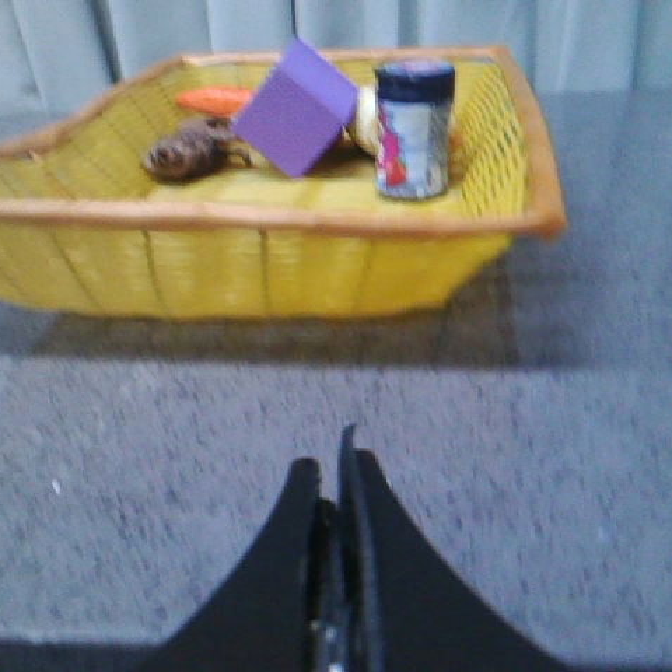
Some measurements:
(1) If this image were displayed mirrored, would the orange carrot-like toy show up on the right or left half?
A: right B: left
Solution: A: right
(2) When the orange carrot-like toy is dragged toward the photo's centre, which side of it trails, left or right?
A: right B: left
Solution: B: left
